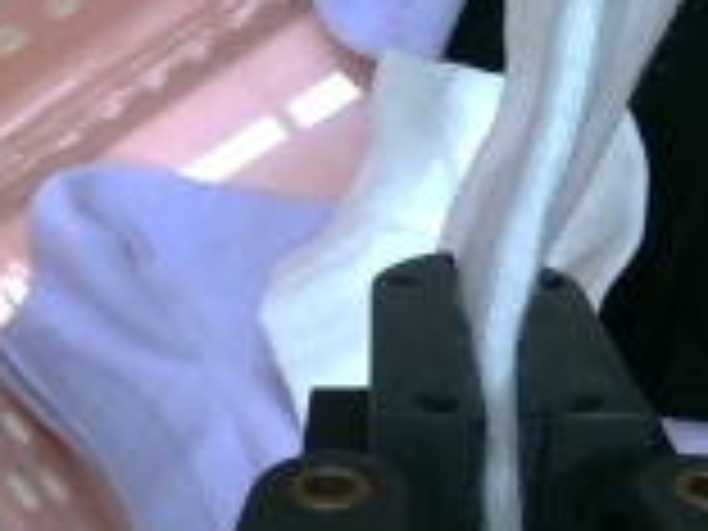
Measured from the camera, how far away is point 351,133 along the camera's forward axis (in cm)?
23.9

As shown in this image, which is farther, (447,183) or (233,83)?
(233,83)

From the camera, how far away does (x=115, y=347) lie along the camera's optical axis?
8.95 inches

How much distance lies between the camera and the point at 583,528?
0.083m

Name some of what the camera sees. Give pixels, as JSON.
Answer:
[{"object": "white sock", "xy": [555, 115]}]

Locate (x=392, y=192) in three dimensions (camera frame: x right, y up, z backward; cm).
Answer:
(0.9, 1.5, -21.4)

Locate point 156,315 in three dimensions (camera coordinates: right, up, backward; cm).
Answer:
(-4.5, -1.2, -22.7)

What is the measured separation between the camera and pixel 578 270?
0.204 meters

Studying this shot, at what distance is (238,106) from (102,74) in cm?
3.4

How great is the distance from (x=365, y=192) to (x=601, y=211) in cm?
5.1

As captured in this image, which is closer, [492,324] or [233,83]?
[492,324]

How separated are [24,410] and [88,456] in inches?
0.68

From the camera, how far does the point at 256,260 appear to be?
231 millimetres

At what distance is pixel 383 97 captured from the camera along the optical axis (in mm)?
220

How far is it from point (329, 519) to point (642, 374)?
0.145 metres

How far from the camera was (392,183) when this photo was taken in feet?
0.705

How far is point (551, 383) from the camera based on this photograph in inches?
3.43
